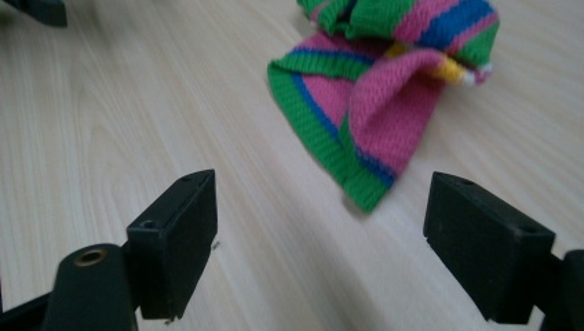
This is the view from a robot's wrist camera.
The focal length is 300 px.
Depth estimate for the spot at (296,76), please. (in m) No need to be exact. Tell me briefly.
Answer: The distance from the camera to the spot at (296,76) is 0.21 m.
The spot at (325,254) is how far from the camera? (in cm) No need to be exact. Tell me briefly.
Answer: Seen from the camera, the spot at (325,254) lies at a depth of 15 cm.
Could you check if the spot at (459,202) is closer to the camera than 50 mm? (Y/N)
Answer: N
